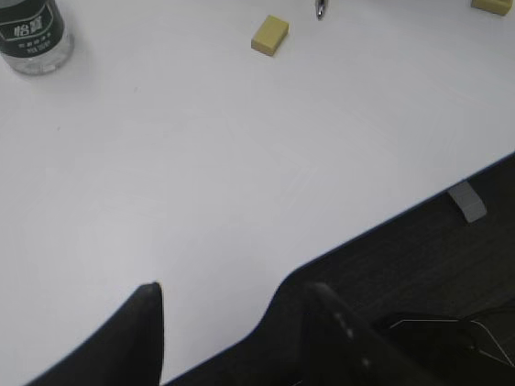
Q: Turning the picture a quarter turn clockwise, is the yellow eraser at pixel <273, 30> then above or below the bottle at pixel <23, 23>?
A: Below
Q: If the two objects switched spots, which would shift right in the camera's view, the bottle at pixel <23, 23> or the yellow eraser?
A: The bottle
